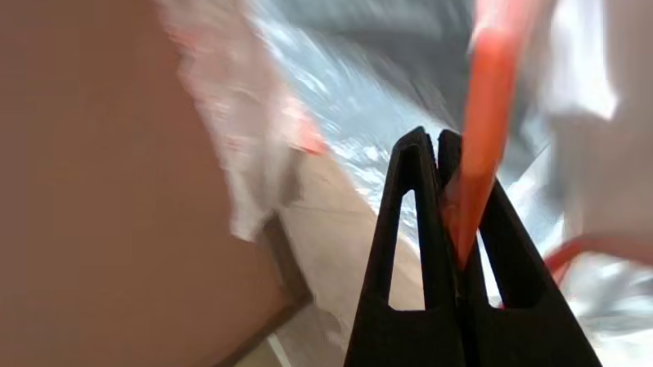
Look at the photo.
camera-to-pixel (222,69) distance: 0.610 m
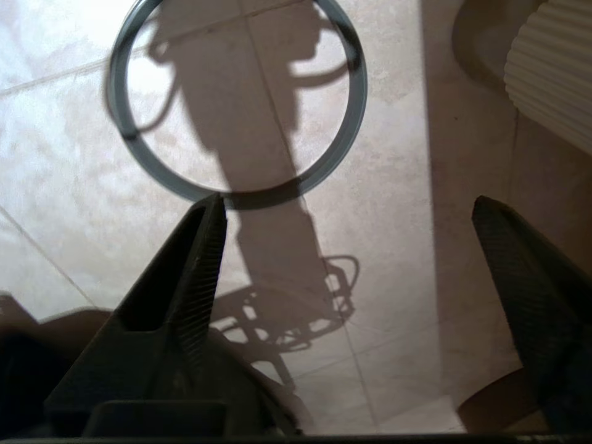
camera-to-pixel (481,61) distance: 0.396 m
